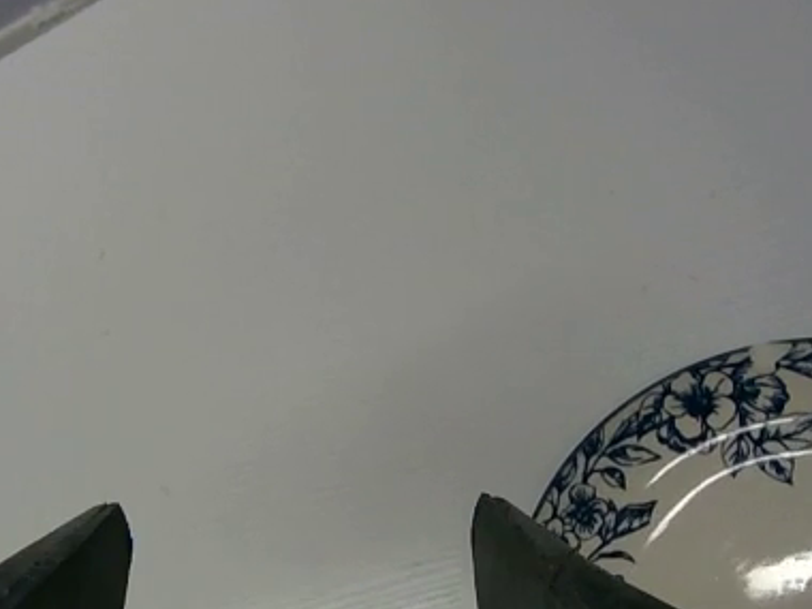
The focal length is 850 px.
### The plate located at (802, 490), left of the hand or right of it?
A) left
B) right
B

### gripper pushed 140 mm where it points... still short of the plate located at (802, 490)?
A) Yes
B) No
B

